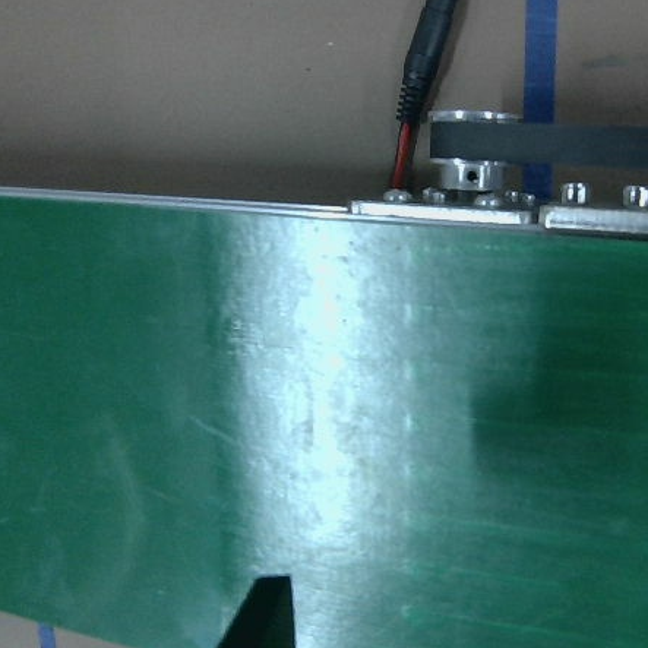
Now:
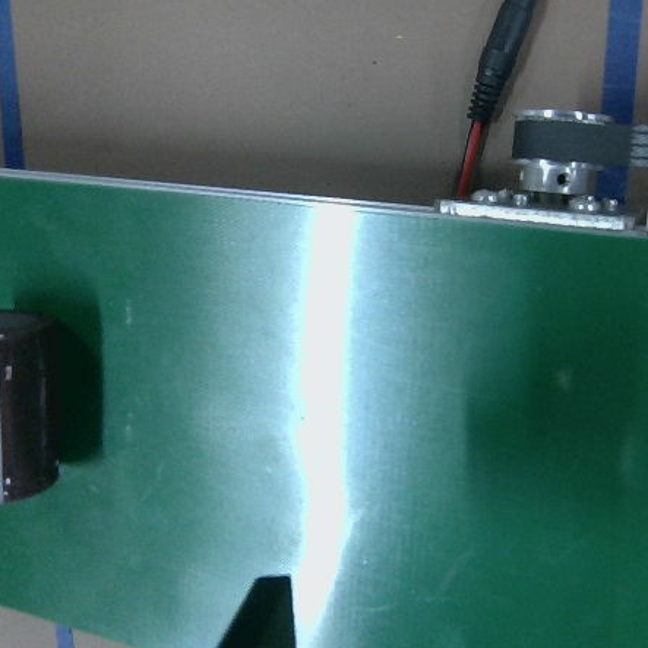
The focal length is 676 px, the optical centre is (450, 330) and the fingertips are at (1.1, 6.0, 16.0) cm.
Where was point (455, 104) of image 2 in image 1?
[385, 107]
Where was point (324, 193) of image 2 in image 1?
[264, 197]
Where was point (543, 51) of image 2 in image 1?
[466, 53]
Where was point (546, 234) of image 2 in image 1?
[448, 230]
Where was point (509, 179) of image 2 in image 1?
[434, 177]
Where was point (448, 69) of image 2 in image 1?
[377, 73]
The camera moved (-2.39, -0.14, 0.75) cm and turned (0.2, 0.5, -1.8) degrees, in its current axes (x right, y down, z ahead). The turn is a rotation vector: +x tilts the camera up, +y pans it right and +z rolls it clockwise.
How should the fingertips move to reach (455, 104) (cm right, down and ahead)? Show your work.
In image 1: (385, 107)
Lens distortion: small
With the camera's turn undone = (385, 107) rotated by (-0.2, -0.5, 1.8) degrees = (386, 107)
Disparity in x = 386 - 455 = -69 px
Pixels from centre = 386 - 450 = -64 px
Depth = (focal length * move right - pixels from centre * move ahead) / disparity = (676 * (-2.39) - (-64) * 0.75) / (-69) = (-1615.64 - (-48)) / (-69) = -1567.64 / (-69) = 22.7 cm
Right of the camera = (x - centre x) * depth / focal length = (455 - 450) * 22.7 / 676 = 0.2 cm
Down from the camera = (y - centre y) * depth / focal length = (104 - 330) * 22.7 / 676 = -7.6 cm
From the fingertips = (right, down, depth) - fingertips = (0.2, -7.6, 22.7) - (1.1, 6.0, 16.0) = (-0.9, -13.6, 6.7) cm
Between the fingers? no
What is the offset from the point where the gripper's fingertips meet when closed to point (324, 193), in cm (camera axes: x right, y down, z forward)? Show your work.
In image 1: (264, 197)
Lens distortion: small
With the camera's turn undone = (264, 197) rotated by (-0.2, -0.5, 1.8) degrees = (262, 193)
Disparity in x = 262 - 324 = -62 px
Pixels from centre = 262 - 450 = -188 px
Depth = (focal length * move right - pixels from centre * move ahead) / disparity = (676 * (-2.39) - (-188) * 0.75) / (-62) = (-1615.64 - (-141)) / (-62) = -1474.64 / (-62) = 23.8 cm
Right of the camera = (x - centre x) * depth / focal length = (324 - 450) * 23.8 / 676 = -4.4 cm
Down from the camera = (y - centre y) * depth / focal length = (193 - 330) * 23.8 / 676 = -4.8 cm
From the fingertips = (right, down, depth) - fingertips = (-4.4, -4.8, 23.8) - (1.1, 6.0, 16.0) = (-5.5, -10.8, 7.8) cm
Between the fingers? no
